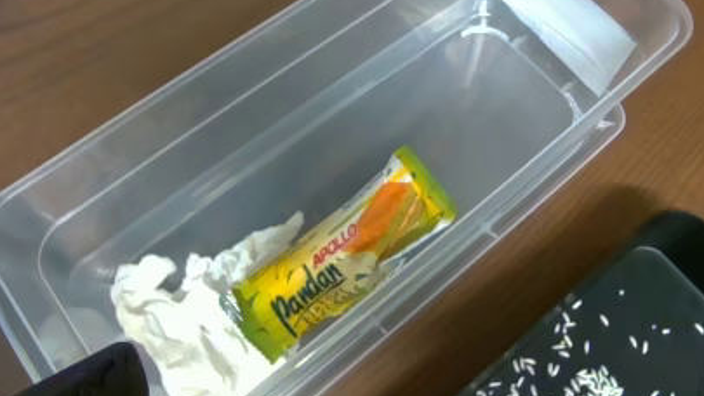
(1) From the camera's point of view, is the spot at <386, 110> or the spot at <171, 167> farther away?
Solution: The spot at <386, 110>
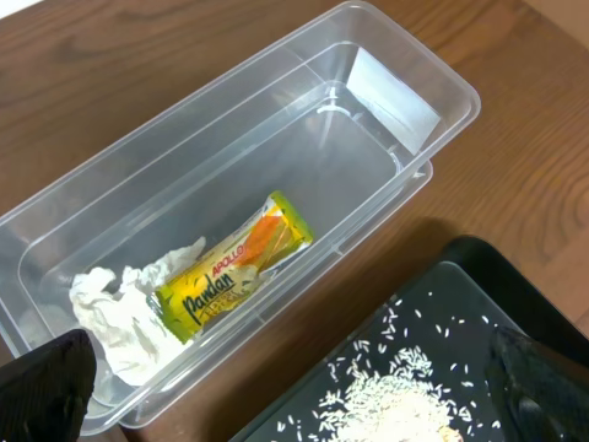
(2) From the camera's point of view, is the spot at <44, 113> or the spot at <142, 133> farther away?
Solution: The spot at <44, 113>
